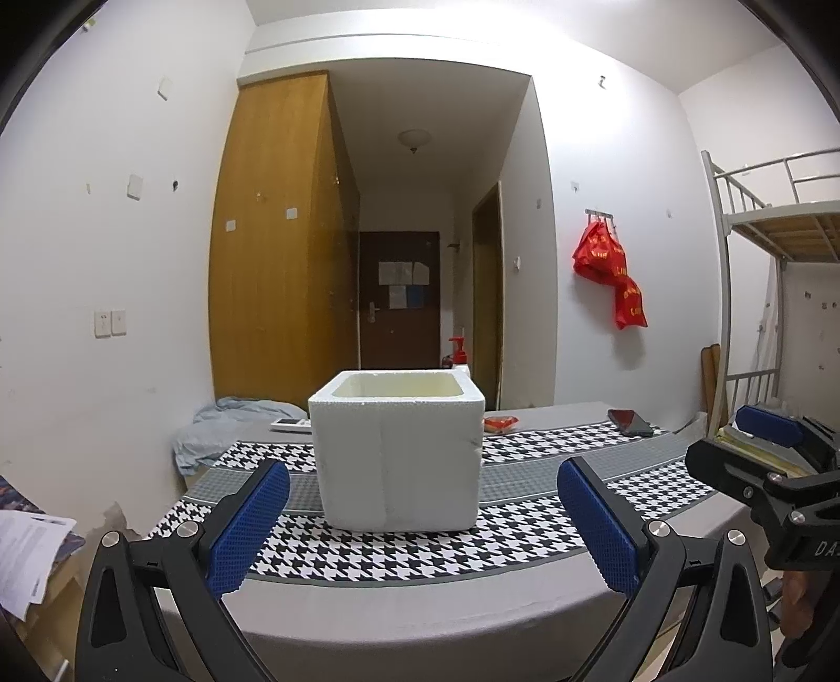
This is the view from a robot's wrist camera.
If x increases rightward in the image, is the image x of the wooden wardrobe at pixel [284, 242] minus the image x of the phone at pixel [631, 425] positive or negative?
negative
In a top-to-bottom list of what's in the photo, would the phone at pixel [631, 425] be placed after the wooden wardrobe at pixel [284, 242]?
yes
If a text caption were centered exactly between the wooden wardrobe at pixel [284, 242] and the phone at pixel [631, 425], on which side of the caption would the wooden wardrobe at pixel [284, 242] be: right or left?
left
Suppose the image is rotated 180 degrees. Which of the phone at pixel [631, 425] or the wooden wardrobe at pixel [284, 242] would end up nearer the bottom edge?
the wooden wardrobe
